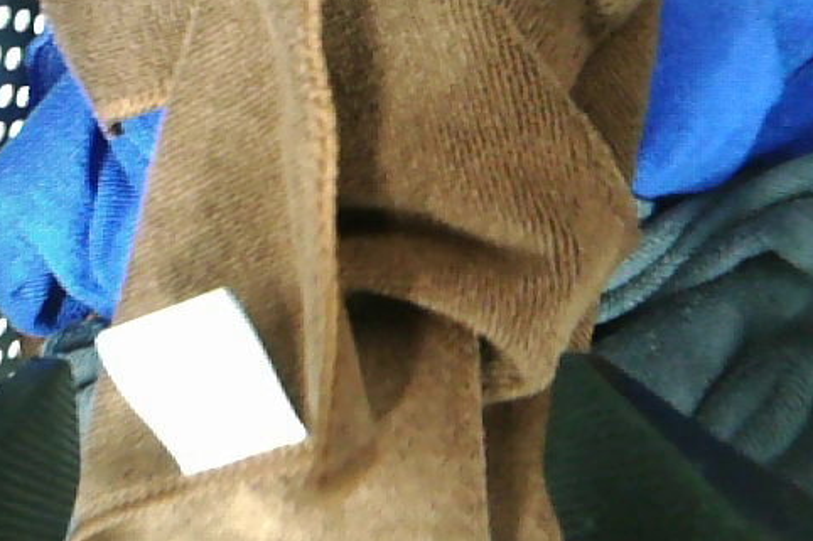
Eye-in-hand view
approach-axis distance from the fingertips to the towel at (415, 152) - 4.2 cm
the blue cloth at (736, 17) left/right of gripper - right
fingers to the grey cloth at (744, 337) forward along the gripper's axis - 6.6 cm
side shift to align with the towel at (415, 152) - right by 2.0 cm
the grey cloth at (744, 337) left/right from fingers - right by 10.1 cm
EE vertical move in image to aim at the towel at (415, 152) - up
